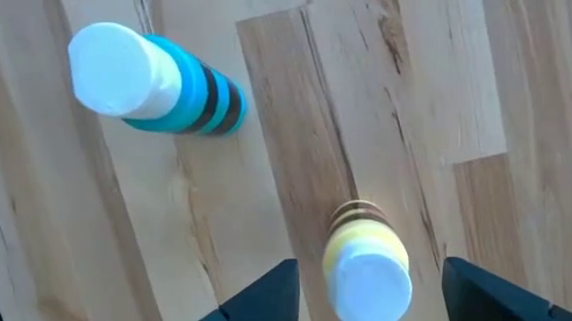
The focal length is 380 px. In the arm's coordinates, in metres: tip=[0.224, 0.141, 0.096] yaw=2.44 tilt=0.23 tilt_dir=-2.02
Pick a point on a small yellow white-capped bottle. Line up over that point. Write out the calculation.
Small yellow white-capped bottle: at (363, 268)
Going straight down, the gripper lands at: (377, 261)
Error right in the image ≈ -0.004 m
Error up in the image ≈ -0.002 m
Image right, in the arm's axes = (cos(yaw), sin(yaw)) = (cos(2.44), sin(2.44)) = (-0.764, 0.645)
Image up, in the arm's axes = (-sin(yaw), cos(yaw)) = (-0.645, -0.764)
Move = error right · image right + error up · image up = -0.004 · (-0.764, 0.645) + (-0.002) · (-0.645, -0.764) = (0.004, -0.001) m
Target = tip + move = (0.224, 0.141) + (0.004, -0.001) = (0.228, 0.140) m
Distance to move = √(0.004² + (-0.001)²) = 0.004 m
Lined up already (within 0.02 m)? 0.004 < 0.02, so yes
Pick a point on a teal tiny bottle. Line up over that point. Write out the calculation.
Teal tiny bottle: at (149, 77)
Going straight down, the gripper lands at: (377, 261)
Error right in the image ≈ -0.068 m
Error up in the image ≈ 0.056 m
Image right, in the arm's axes = (cos(yaw), sin(yaw)) = (cos(2.44), sin(2.44)) = (-0.764, 0.645)
Image up, in the arm's axes = (-sin(yaw), cos(yaw)) = (-0.645, -0.764)
Move = error right · image right + error up · image up = -0.068 · (-0.764, 0.645) + 0.056 · (-0.645, -0.764) = (0.016, -0.087) m
Target = tip + move = (0.224, 0.141) + (0.016, -0.087) = (0.240, 0.054) m
Distance to move = √(0.016² + (-0.087)²) = 0.088 m
Lined up already (within 0.02 m)? 0.088 ≥ 0.02, so no
